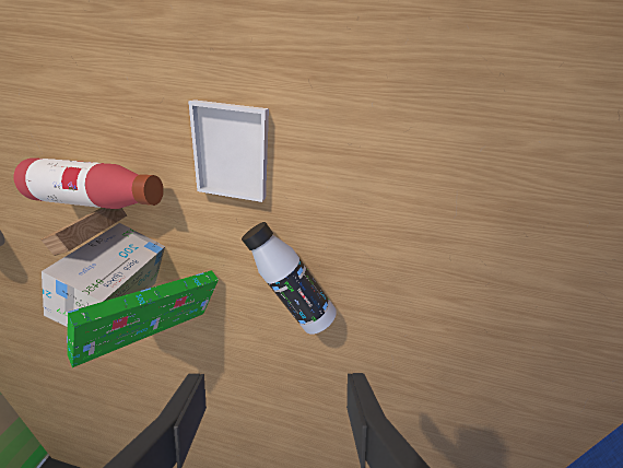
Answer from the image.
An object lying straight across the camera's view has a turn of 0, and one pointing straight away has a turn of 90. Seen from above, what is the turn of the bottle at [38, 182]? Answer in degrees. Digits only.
2
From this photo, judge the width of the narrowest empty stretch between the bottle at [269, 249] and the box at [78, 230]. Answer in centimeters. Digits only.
15
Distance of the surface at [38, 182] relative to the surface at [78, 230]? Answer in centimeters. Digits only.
6
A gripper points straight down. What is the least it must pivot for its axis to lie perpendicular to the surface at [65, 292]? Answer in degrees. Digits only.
0
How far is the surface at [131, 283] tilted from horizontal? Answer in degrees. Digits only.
90
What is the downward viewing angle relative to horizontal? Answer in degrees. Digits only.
60
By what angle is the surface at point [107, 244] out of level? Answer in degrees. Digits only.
90
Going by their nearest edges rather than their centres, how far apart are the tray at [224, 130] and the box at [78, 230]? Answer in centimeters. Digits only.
11
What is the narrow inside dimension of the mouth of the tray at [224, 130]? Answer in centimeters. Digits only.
6
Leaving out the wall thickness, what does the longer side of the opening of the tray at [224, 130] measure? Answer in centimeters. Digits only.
8
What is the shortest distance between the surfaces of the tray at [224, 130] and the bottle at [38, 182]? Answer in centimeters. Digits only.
4
